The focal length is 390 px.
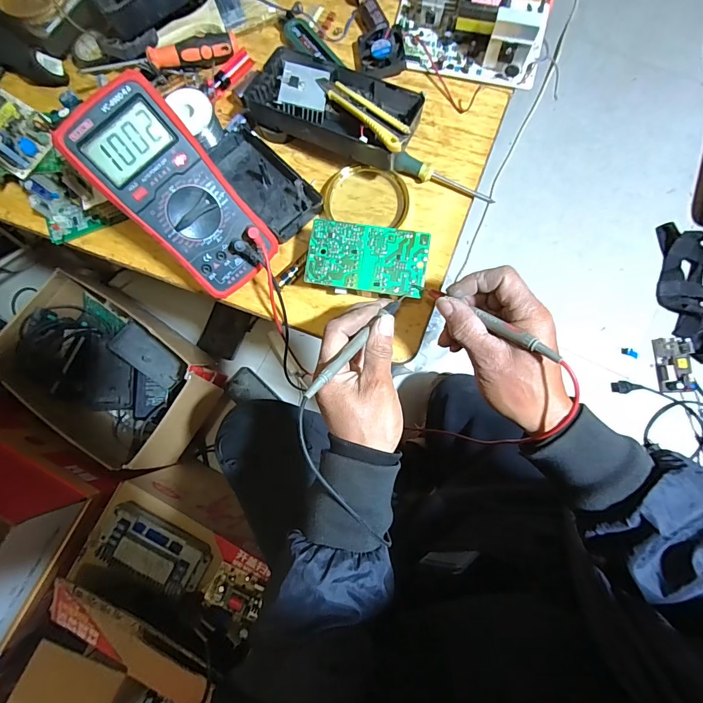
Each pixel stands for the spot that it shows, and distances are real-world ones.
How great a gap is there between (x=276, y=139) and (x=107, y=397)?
2.185 ft

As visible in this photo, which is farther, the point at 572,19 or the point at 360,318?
the point at 572,19

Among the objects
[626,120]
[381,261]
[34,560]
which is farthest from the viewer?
[626,120]

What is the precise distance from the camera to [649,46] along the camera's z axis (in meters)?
0.996

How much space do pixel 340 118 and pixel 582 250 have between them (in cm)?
79.2

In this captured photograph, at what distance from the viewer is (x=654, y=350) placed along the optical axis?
898 mm

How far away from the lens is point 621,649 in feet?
0.778

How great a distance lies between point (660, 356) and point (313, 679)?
982 mm

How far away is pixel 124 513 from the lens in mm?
611

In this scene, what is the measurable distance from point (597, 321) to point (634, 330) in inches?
3.07

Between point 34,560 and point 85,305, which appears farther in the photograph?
point 85,305

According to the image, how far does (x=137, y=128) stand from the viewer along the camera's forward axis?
1.053ft

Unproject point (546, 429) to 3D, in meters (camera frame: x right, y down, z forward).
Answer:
(0.155, 0.062, 0.310)

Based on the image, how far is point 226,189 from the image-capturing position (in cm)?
35.6

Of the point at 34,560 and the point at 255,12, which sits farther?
the point at 34,560

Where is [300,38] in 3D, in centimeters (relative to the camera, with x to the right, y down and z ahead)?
(-5.8, -35.3, 44.0)

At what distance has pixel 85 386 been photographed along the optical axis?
813 millimetres

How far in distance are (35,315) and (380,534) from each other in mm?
843

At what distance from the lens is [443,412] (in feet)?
2.305

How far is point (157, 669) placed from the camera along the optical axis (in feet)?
2.024

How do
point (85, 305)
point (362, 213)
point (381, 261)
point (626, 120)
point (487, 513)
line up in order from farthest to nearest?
point (626, 120)
point (85, 305)
point (487, 513)
point (362, 213)
point (381, 261)

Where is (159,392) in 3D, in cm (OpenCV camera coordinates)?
(-41.3, 8.8, 84.0)

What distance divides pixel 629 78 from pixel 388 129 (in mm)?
1036
